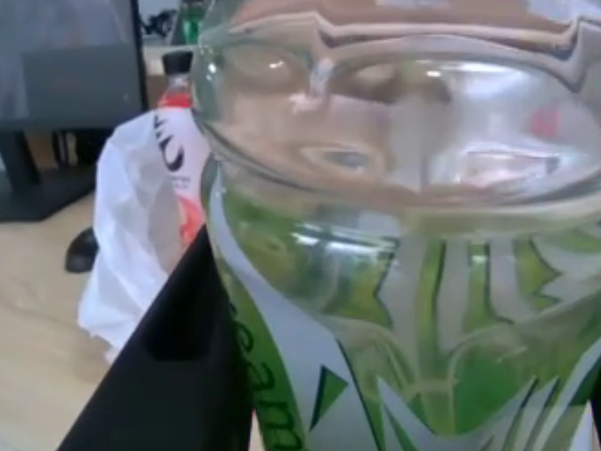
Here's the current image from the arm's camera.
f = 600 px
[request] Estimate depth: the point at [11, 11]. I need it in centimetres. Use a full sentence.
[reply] The point at [11, 11] has a depth from the camera of 83.9 centimetres.
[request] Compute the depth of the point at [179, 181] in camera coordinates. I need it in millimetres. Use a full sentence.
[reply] The distance between the lens and the point at [179, 181] is 541 millimetres.
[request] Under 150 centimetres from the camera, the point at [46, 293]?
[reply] Yes
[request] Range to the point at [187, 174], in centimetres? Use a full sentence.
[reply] The point at [187, 174] sits 53.3 centimetres from the camera.
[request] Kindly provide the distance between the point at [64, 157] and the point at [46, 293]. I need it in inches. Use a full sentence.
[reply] The 3D distance between the point at [64, 157] and the point at [46, 293] comes to 17.6 inches.
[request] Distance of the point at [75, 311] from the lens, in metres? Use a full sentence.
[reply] The estimated depth of the point at [75, 311] from the camera is 0.595 metres.
